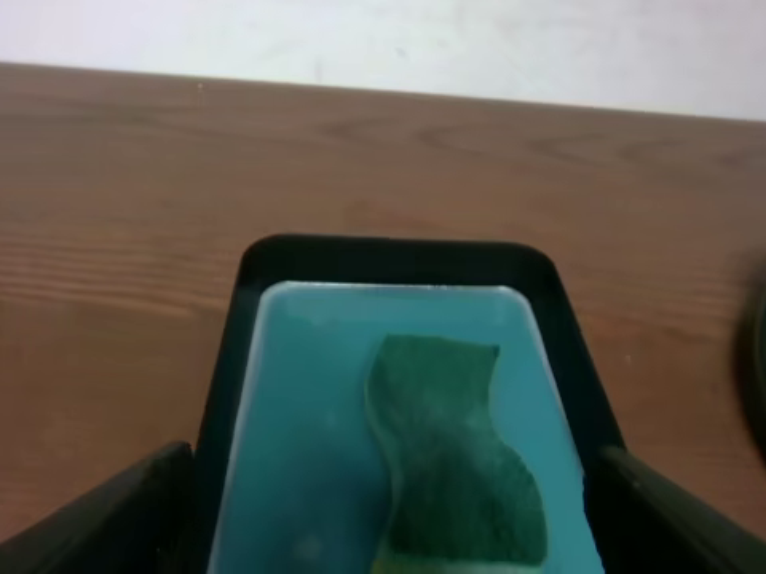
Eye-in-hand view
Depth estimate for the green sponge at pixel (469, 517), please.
I'd say 20.8 centimetres.
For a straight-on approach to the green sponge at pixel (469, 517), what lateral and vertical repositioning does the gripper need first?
Go 3.1 centimetres to the right and 10.2 centimetres down.
